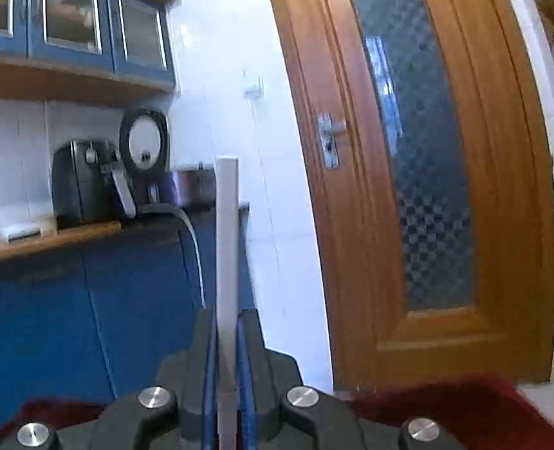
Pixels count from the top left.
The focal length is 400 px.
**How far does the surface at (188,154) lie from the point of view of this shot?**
It's 62.4 in away.

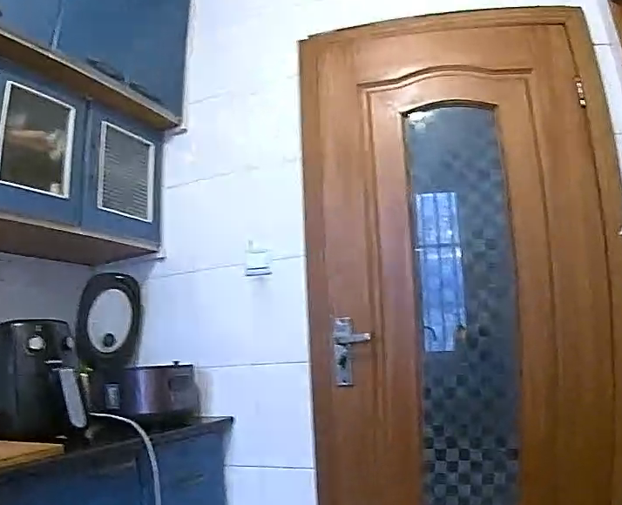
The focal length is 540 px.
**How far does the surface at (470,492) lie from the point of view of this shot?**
It's 47.8 in away.

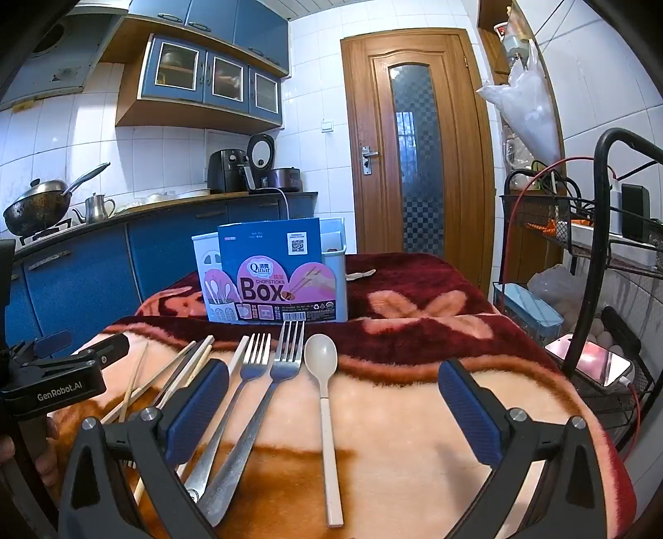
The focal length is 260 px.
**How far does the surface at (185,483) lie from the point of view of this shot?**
It's 3.7 in away.

